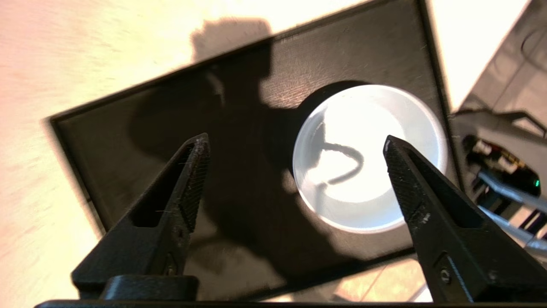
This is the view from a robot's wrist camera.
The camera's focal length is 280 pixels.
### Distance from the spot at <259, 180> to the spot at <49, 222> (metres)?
0.225 m

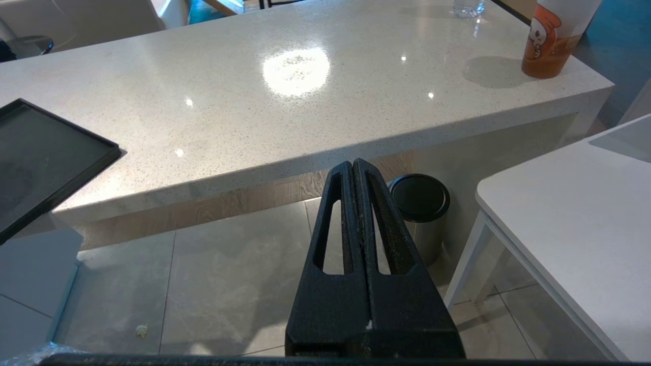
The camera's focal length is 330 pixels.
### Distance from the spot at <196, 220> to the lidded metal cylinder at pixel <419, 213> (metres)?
0.985 m

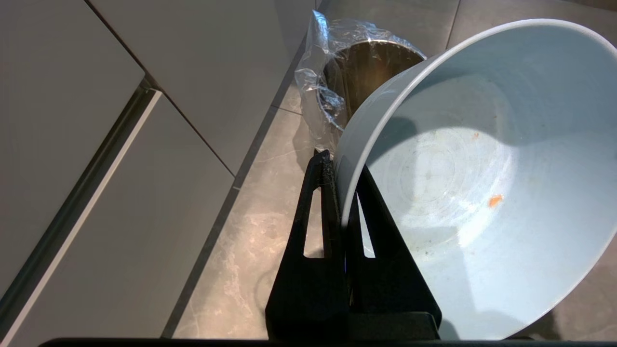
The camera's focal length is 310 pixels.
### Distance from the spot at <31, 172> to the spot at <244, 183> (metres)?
0.519 m

